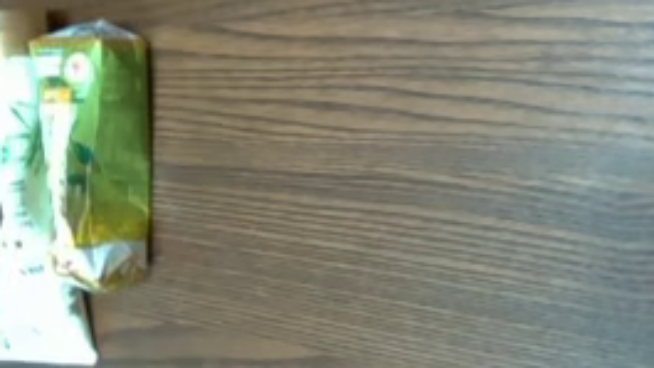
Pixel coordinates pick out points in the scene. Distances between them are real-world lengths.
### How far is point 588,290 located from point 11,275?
0.307 meters.

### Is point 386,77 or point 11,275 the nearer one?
Point 386,77.

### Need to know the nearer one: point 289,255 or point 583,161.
Point 583,161.

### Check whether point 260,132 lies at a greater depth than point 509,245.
Yes.

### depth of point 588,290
0.330 meters.

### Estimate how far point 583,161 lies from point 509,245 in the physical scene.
0.047 meters.

